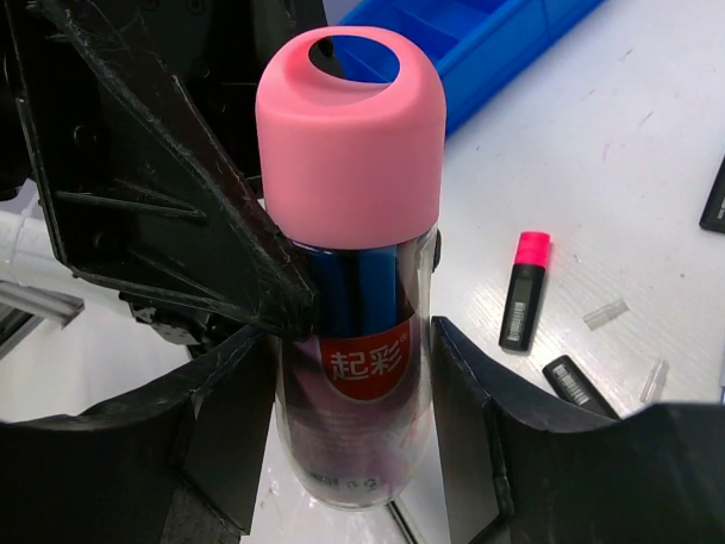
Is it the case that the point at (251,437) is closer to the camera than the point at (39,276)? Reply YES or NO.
YES

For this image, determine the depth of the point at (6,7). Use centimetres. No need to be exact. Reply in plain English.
Around 11 cm.

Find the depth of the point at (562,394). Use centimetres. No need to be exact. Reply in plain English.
It's 34 cm away.

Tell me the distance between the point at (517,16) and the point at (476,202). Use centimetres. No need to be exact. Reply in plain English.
About 19 cm, straight-line.

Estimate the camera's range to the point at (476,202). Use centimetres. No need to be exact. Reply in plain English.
Depth: 46 cm.

